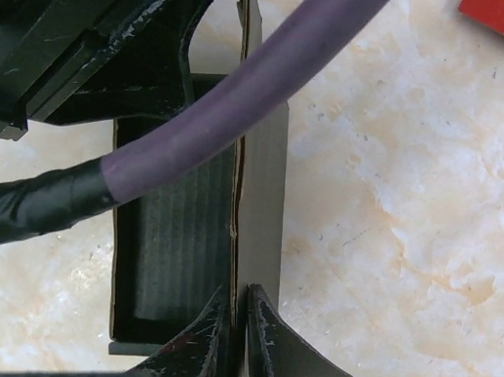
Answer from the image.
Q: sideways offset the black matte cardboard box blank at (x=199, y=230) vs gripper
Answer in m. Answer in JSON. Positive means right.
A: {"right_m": -0.024}
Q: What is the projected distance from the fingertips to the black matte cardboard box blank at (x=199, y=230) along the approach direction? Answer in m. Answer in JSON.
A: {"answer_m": 0.064}
